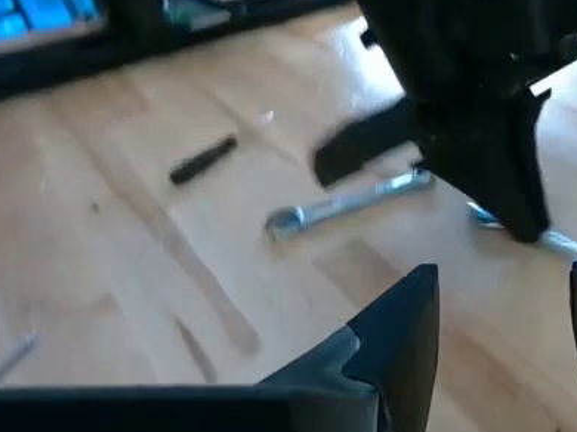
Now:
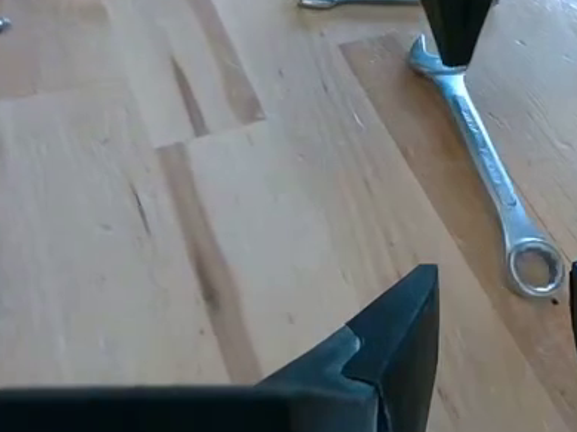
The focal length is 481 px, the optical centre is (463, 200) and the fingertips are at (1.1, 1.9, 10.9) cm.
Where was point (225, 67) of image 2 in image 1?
[222, 313]
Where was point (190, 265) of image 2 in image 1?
out of view
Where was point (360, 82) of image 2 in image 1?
[338, 287]
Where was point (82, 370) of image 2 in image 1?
out of view
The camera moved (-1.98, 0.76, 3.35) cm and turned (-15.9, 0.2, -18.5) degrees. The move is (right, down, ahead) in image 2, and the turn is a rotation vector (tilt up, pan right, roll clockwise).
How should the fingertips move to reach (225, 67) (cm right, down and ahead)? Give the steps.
In image 1: (222, 313)
Lens distortion: small, but there's too little parallax to triangulate reliably
Estimated depth ≈ 20.9 cm
Right of the camera = (x - centre x) · depth / focal length = (225 - 463) · 20.9 / 481 = -10.3 cm
Down from the camera = (y - centre y) · depth / focal length = (67 - 200) · 20.9 / 481 = -5.8 cm
From the fingertips = (right, down, depth) - fingertips = (-10.3, -5.8, 20.9) - (1.1, 1.9, 10.9) = (-11.4, -7.7, 10.0) cm
If I closed now, would that point be between the fingertips? no
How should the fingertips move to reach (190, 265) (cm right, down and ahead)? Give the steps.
In image 1: out of view, so can't triangulate
Estimated depth ≈ 16.0 cm
Right of the camera = (x - centre x) · depth / focal length = (190 - 463) · 16.0 / 481 = -9.1 cm
Down from the camera = (y - centre y) · depth / focal length = (265 - 200) · 16.0 / 481 = 2.2 cm
From the fingertips = (right, down, depth) - fingertips = (-9.1, 2.2, 16.0) - (1.1, 1.9, 10.9) = (-10.2, 0.3, 5.1) cm
If I closed now, would that point be between the fingertips? no
